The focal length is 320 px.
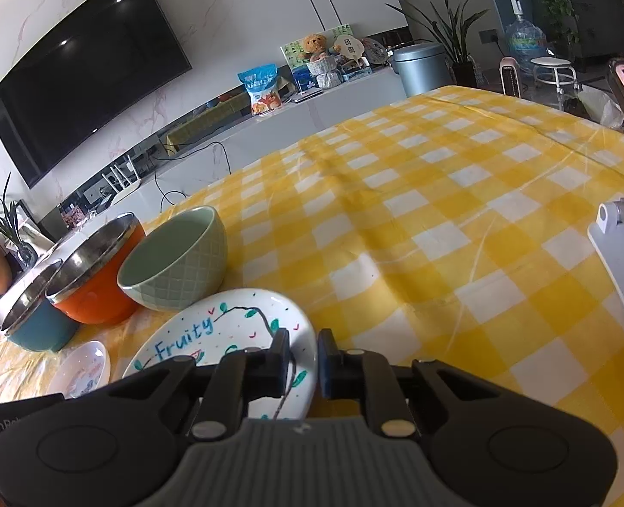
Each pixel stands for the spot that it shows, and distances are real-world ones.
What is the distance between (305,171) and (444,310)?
0.850 ft

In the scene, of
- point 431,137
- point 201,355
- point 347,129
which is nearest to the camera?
point 201,355

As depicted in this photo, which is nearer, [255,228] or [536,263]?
[536,263]

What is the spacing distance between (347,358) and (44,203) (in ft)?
7.183

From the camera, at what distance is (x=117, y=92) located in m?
1.236

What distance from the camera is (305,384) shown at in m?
0.128

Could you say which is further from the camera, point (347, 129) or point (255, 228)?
point (347, 129)

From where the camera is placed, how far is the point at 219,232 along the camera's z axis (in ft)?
0.745

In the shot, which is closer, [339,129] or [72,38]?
[339,129]

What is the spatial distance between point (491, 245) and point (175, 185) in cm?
147.7

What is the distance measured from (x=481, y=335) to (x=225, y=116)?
1698 millimetres

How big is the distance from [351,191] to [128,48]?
1554mm

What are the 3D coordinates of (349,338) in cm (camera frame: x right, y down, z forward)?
(2.0, 4.5, 16.5)

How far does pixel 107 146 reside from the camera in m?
1.435

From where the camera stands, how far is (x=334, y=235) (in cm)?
24.2

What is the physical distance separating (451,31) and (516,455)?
1933mm

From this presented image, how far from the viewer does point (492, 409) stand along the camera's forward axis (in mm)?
57

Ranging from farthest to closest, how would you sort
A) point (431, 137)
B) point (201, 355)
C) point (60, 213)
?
point (60, 213), point (431, 137), point (201, 355)

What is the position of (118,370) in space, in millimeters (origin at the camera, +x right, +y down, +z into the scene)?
(-156, 94, 215)

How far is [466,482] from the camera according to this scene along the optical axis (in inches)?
1.52

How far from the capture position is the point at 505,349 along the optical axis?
123 mm

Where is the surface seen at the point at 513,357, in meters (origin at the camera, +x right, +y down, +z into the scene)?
(0.090, 0.046, 0.118)

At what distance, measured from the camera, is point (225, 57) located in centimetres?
136.4
